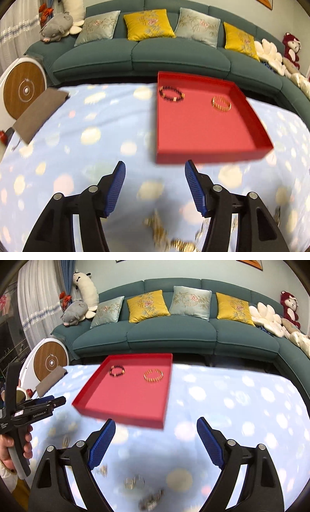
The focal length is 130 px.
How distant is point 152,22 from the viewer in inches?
33.95

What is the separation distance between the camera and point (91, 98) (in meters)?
0.321

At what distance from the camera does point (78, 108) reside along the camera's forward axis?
29.5cm

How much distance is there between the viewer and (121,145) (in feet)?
0.755

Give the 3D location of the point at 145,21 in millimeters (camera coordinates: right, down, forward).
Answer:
(-84, -928, 856)

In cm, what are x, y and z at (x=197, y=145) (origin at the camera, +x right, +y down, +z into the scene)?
(8.2, 3.6, 23.5)

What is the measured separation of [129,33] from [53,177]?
115.7cm

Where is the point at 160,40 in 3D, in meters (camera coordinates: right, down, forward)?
(0.046, -0.663, 0.840)

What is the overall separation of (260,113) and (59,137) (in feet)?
1.889

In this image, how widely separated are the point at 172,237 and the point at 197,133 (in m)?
0.200

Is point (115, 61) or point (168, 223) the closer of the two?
point (168, 223)

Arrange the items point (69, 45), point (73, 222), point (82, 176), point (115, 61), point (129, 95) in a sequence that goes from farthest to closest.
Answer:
point (69, 45) → point (115, 61) → point (129, 95) → point (82, 176) → point (73, 222)

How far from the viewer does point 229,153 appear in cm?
17.4

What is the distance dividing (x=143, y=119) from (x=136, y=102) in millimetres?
61

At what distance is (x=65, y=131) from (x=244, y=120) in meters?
0.443

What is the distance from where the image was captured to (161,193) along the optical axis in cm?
17.5

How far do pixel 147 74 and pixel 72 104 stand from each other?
65.3 cm

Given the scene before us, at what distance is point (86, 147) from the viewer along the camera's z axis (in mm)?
221

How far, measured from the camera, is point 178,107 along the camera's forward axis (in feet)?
1.003

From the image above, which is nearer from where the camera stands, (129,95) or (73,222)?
(73,222)

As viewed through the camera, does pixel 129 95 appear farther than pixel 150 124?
Yes

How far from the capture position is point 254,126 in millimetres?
242

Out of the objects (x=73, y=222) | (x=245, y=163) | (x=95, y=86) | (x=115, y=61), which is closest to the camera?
(x=73, y=222)
